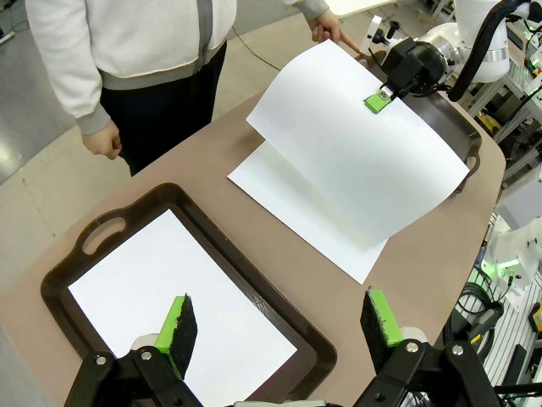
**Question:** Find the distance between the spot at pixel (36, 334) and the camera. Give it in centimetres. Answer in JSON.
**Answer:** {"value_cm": 35.5}

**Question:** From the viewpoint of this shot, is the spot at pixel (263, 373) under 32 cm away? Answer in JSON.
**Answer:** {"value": false}

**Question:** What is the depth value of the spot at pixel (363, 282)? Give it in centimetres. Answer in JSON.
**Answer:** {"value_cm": 49.8}

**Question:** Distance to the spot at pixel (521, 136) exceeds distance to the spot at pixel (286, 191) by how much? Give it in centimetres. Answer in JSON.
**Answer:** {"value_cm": 127.2}

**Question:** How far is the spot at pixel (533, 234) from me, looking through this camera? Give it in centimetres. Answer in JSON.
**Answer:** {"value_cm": 61.3}

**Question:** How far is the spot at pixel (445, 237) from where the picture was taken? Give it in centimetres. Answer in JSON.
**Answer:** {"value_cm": 57.2}

